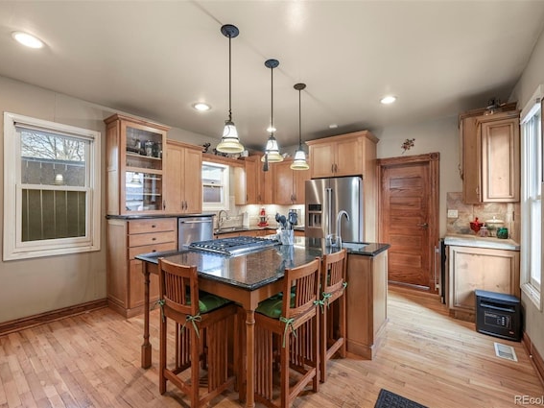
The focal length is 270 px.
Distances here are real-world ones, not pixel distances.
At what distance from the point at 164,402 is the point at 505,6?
11.4 ft

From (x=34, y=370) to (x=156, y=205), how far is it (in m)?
2.10

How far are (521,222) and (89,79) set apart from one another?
4.60 metres

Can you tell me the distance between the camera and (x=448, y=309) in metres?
3.23

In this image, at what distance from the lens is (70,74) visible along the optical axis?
8.65ft

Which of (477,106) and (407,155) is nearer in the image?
(477,106)

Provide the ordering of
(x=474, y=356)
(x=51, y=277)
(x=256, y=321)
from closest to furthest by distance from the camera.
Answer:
(x=256, y=321)
(x=474, y=356)
(x=51, y=277)

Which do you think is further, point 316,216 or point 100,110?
point 316,216

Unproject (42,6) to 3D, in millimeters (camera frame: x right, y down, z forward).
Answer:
(-1522, -1311, 1759)

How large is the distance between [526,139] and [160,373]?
3813mm

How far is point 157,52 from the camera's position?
7.43 feet

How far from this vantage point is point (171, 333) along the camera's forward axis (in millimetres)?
2776

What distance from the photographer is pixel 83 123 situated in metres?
3.29

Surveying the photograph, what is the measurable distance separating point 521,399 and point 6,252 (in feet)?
15.1

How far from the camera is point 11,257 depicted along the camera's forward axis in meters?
2.77

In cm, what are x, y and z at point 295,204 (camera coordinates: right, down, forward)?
(45, 2, 526)

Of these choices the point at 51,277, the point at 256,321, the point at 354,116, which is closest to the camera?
the point at 256,321

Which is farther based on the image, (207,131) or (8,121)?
(207,131)

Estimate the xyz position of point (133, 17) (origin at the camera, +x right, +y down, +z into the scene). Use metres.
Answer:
(-0.97, -1.30, 1.86)

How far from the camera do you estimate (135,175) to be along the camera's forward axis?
3561 millimetres

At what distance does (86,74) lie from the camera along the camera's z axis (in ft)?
8.64

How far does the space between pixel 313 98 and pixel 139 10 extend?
2014 millimetres

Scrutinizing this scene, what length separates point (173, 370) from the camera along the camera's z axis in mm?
1957
